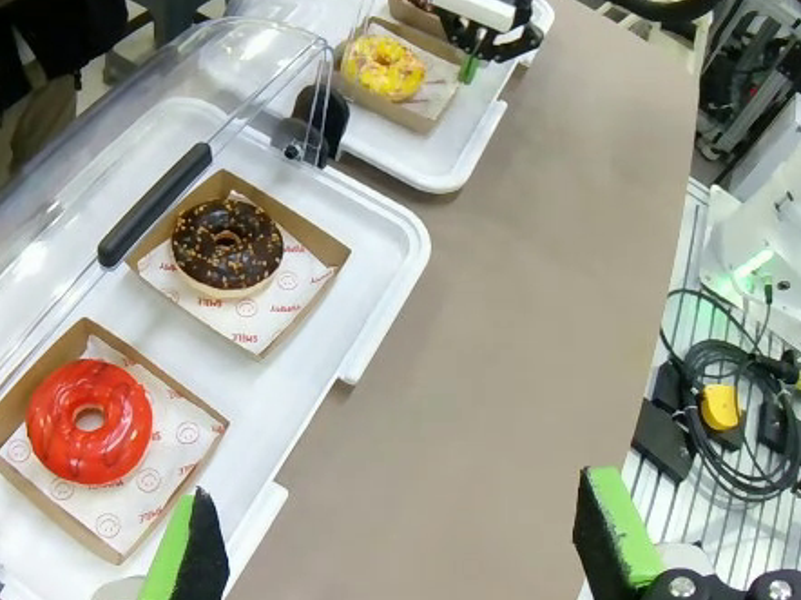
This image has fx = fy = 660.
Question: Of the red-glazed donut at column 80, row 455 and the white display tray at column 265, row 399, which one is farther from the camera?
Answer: The white display tray

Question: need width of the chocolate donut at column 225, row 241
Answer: 9.1 centimetres

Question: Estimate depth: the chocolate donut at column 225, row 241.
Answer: 52.9 centimetres

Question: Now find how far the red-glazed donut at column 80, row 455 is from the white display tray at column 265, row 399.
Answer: 14.9 centimetres

